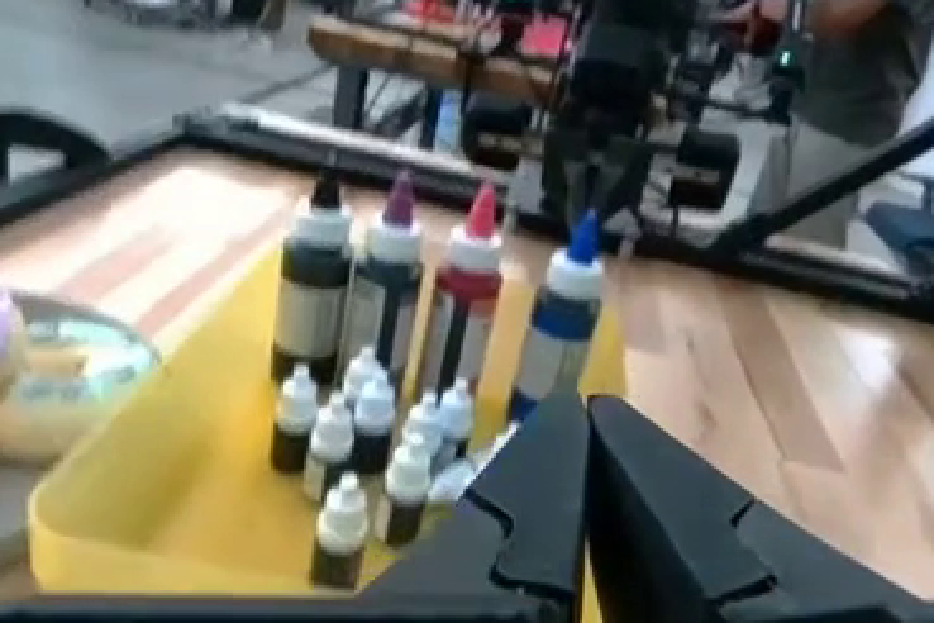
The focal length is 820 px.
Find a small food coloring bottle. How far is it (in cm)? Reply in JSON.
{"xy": [317, 257], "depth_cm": 39.8}
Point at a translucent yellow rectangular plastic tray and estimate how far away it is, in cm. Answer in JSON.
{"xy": [170, 515], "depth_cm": 30.3}
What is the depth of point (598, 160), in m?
0.55
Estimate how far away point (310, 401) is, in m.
0.34
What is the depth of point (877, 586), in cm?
6.0
